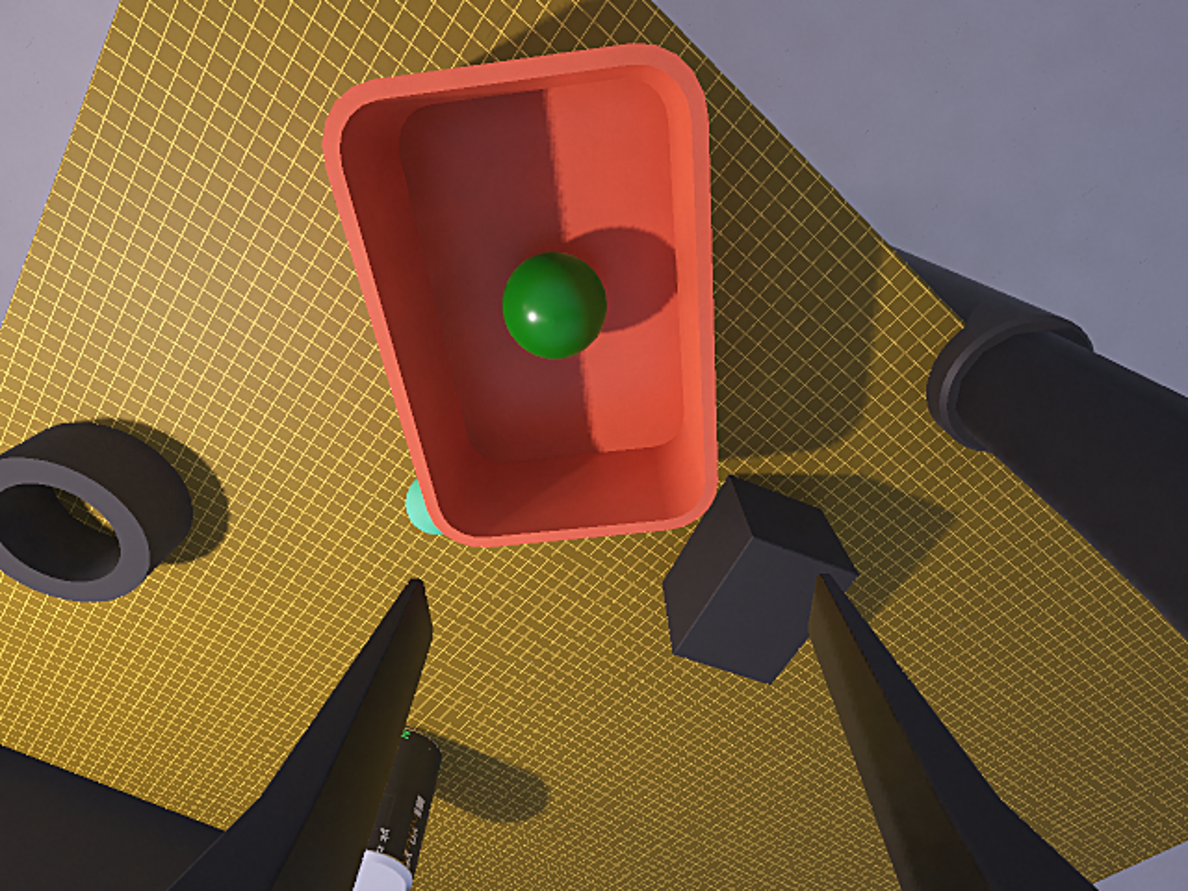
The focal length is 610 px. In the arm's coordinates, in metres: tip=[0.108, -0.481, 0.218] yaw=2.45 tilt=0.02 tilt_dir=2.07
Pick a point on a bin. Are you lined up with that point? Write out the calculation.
Bin: at (505, 205)
Where the gripper would land: (603, 317)
Offset right in the picture ≈ -0.052 m
Offset up in the picture ≈ 0.053 m
Picture right, in the arm's axes = (cos(yaw), sin(yaw)) = (cos(2.45), sin(2.45)) = (-0.770, 0.638)
Picture up, in the arm's axes = (-sin(yaw), cos(yaw)) = (-0.638, -0.770)
Move = offset right × picture right + offset up × picture up = -0.052 × (-0.770, 0.638) + 0.053 × (-0.638, -0.770) = (0.006, -0.074) m
Target = tip + move = (0.108, -0.481) + (0.006, -0.074) = (0.114, -0.555) m
Distance to move = √(0.006² + (-0.074)²) = 0.074 m
Lined up (within 0.02 m)? 0.074 ≥ 0.02, so no
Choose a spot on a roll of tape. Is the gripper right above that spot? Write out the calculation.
Roll of tape: at (108, 483)
Where the gripper would land: (603, 317)
Offset right in the picture ≈ -0.303 m
Offset up in the picture ≈ -0.093 m
Picture right, in the arm's axes = (cos(yaw), sin(yaw)) = (cos(2.45), sin(2.45)) = (-0.770, 0.638)
Picture up, in the arm's axes = (-sin(yaw), cos(yaw)) = (-0.638, -0.770)
Move = offset right × picture right + offset up × picture up = -0.303 × (-0.770, 0.638) + (-0.093) × (-0.638, -0.770) = (0.293, -0.122) m
Target = tip + move = (0.108, -0.481) + (0.293, -0.122) = (0.401, -0.603) m
Distance to move = √(0.293² + (-0.122)²) = 0.317 m
Lined up (within 0.02 m)? 0.317 ≥ 0.02, so no
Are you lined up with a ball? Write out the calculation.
Ball: at (554, 305)
Where the gripper would land: (603, 317)
Offset right in the picture ≈ -0.025 m
Offset up in the picture ≈ 0.012 m
Picture right, in the arm's axes = (cos(yaw), sin(yaw)) = (cos(2.45), sin(2.45)) = (-0.770, 0.638)
Picture up, in the arm's axes = (-sin(yaw), cos(yaw)) = (-0.638, -0.770)
Move = offset right × picture right + offset up × picture up = -0.025 × (-0.770, 0.638) + 0.012 × (-0.638, -0.770) = (0.012, -0.025) m
Target = tip + move = (0.108, -0.481) + (0.012, -0.025) = (0.120, -0.506) m
Distance to move = √(0.012² + (-0.025)²) = 0.028 m
Lined up (within 0.02 m)? 0.028 ≥ 0.02, so no
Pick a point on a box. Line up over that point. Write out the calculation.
Box: at (750, 580)
Where the gripper would land: (603, 317)
Offset right in the picture ≈ 0.084 m
Offset up in the picture ≈ -0.156 m
Picture right, in the arm's axes = (cos(yaw), sin(yaw)) = (cos(2.45), sin(2.45)) = (-0.770, 0.638)
Picture up, in the arm's axes = (-sin(yaw), cos(yaw)) = (-0.638, -0.770)
Move = offset right × picture right + offset up × picture up = 0.084 × (-0.770, 0.638) + (-0.156) × (-0.638, -0.770) = (0.035, 0.174) m
Target = tip + move = (0.108, -0.481) + (0.035, 0.174) = (0.143, -0.307) m
Distance to move = √(0.035² + 0.174²) = 0.177 m
Lined up before moving (within 0.02 m)? 0.177 ≥ 0.02, so no
